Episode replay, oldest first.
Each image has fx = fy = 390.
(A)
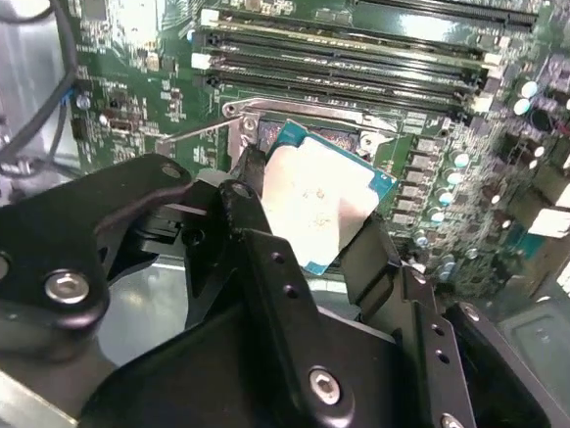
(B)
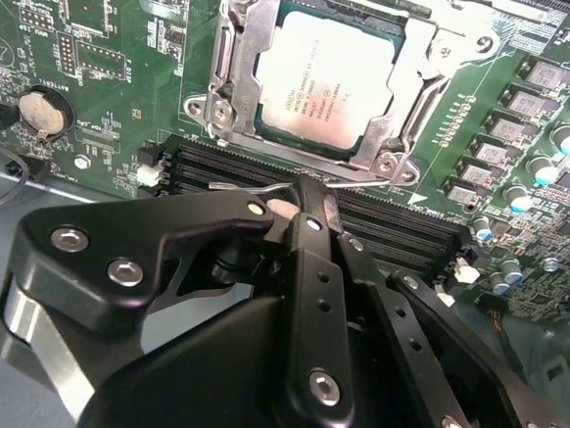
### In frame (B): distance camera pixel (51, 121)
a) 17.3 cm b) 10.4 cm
a

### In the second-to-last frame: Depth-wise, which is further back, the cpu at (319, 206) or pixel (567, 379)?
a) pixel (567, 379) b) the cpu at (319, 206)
a

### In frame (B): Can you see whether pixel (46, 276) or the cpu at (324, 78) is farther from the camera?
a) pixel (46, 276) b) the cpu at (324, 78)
b

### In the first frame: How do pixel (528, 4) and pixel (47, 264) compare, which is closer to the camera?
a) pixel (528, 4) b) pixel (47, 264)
b

